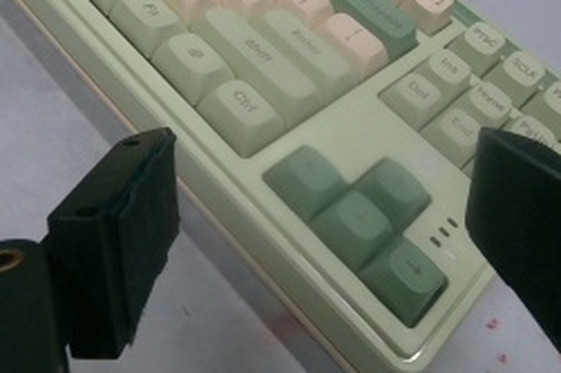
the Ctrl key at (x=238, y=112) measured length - 22 mm
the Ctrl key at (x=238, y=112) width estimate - 16 mm
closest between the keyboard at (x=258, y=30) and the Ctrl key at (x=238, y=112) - the Ctrl key
